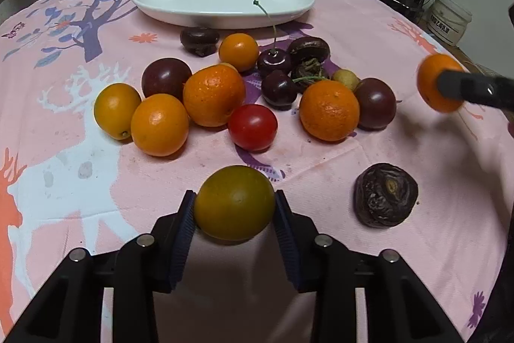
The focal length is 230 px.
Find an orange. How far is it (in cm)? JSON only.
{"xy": [330, 110], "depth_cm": 14.0}
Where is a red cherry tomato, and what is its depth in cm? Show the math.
Location: (252, 124)
Opposite edges: (231, 115), (274, 138)
Apparent size = √((274 - 231)² + (138 - 115)²) = 49 px
True size ≈ 3.0 cm
Depth = focal length × true size / apparent size = 230 × 3.0 / 49 = 14.1 cm
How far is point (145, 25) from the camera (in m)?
0.252
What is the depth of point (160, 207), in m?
0.127
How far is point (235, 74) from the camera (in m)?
0.146
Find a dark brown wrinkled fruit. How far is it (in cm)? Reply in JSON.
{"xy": [386, 193], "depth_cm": 11.4}
